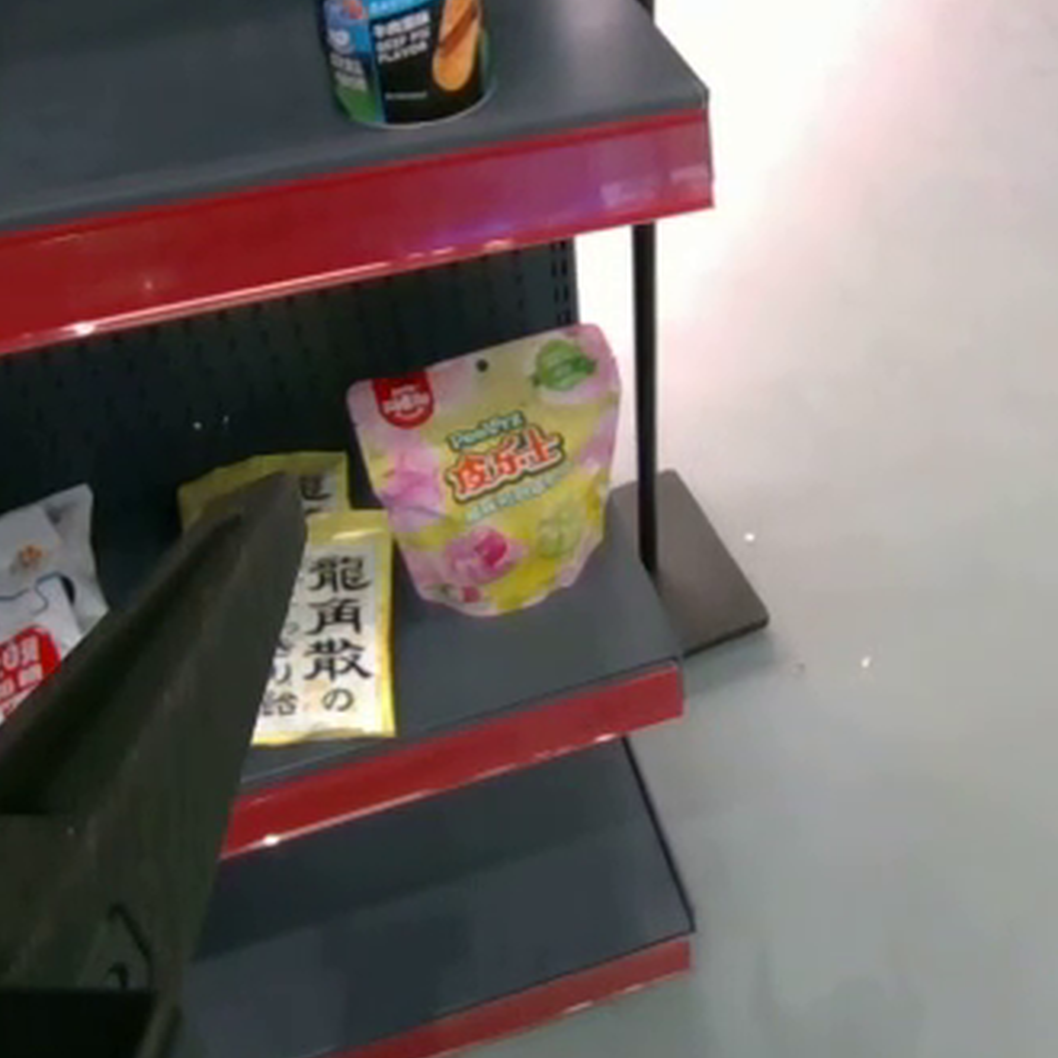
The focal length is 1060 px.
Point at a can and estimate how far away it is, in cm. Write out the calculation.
Pixel: (373, 30)
Opposite edges: (325, 46), (488, 46)
Apparent size = 488 - 325 = 163 px
Real size ≈ 6.2 cm
Depth = focal length * real size / apparent size = 1060 * 6.2 / 163 = 40.3 cm
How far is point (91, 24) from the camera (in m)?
0.493
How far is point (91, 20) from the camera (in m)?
0.496
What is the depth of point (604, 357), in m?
0.708
